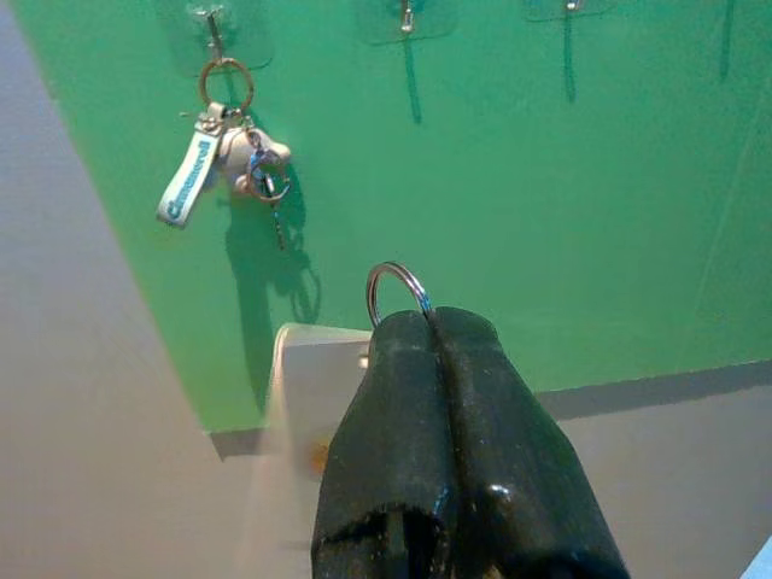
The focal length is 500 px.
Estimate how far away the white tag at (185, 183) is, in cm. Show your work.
Actual size ≈ 5.7 cm
Endpoints: (168, 223), (213, 123)
Size in pixels = √((213 - 168)² + (223 - 123)²) = 110 px
Depth = focal length × actual size / size in pixels = 500 × 5.7 / 110 = 25.9 cm
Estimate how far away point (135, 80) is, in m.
0.253
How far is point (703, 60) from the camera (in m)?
0.280
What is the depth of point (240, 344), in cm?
35.5
